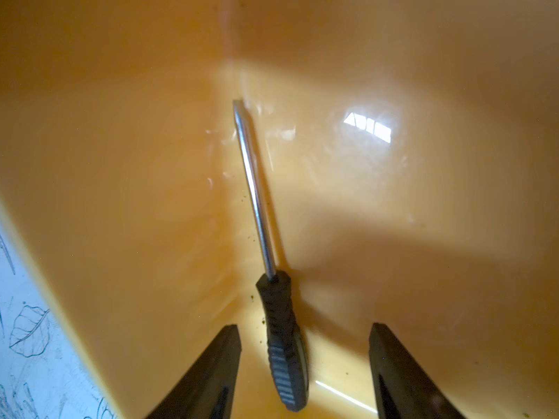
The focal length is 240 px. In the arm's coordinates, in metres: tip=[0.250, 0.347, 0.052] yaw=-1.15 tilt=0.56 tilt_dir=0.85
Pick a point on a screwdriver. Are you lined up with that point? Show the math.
Screwdriver: pixel (283, 337)
Where the gripper would land: (316, 318)
Gap right in the picture ≈ -0.014 m
Gap up in the picture ≈ -0.007 m
Picture right, in the arm's axes = (cos(yaw), sin(yaw)) = (cos(-1.15), sin(-1.15)) = (0.408, -0.913)
Picture up, in the arm's axes = (-sin(yaw), cos(yaw)) = (0.913, 0.408)
Move = gap right × picture right + gap up × picture up = -0.014 × (0.408, -0.913) + (-0.007) × (0.913, 0.408) = (-0.012, 0.010) m
Target = tip + move = (0.250, 0.347) + (-0.012, 0.010) = (0.238, 0.357) m
Length of the move = √((-0.012)² + 0.010²) = 0.016 m
Lined up (within 0.02 m)? 0.016 < 0.02, so yes
